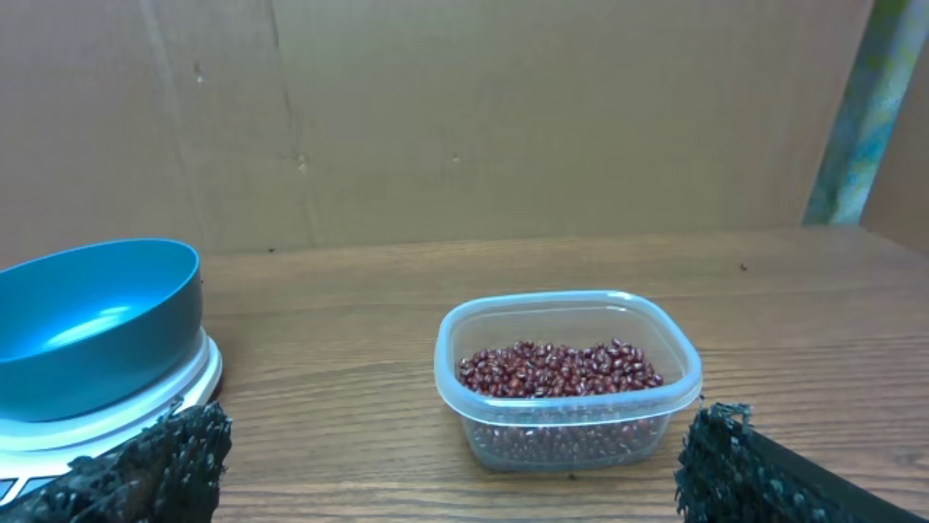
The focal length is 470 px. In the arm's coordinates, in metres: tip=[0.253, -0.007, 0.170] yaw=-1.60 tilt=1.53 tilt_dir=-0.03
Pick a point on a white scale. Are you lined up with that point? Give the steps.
White scale: pixel (39, 443)
Where the gripper would land if it went straight down: below the image
Offset right in the image ≈ -0.270 m
Offset up in the image ≈ 0.140 m
Image right, in the arm's axes = (cos(yaw), sin(yaw)) = (cos(-1.60), sin(-1.60)) = (-0.029, -1.000)
Image up, in the arm's axes = (-sin(yaw), cos(yaw)) = (1.000, -0.029)
Move = offset right * image right + offset up * image up = -0.270 * (-0.029, -1.000) + 0.140 * (1.000, -0.029) = (0.148, 0.266) m
Goal = tip + move = (0.253, -0.007) + (0.148, 0.266) = (0.401, 0.259) m
Distance to move = sqrt(0.148^2 + 0.266^2) = 0.304 m
Lined up (within 0.02 m)? 0.304 >= 0.02, so no
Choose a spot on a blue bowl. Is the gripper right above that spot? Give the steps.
Blue bowl: pixel (102, 302)
Where the gripper would land if it went straight down: below the image
Offset right in the image ≈ -0.311 m
Offset up in the image ≈ 0.268 m
Image right, in the arm's axes = (cos(yaw), sin(yaw)) = (cos(-1.60), sin(-1.60)) = (-0.029, -1.000)
Image up, in the arm's axes = (-sin(yaw), cos(yaw)) = (1.000, -0.029)
Move = offset right * image right + offset up * image up = -0.311 * (-0.029, -1.000) + 0.268 * (1.000, -0.029) = (0.277, 0.303) m
Goal = tip + move = (0.253, -0.007) + (0.277, 0.303) = (0.530, 0.296) m
Distance to move = sqrt(0.277^2 + 0.303^2) = 0.411 m
Lined up (within 0.02 m)? 0.411 >= 0.02, so no
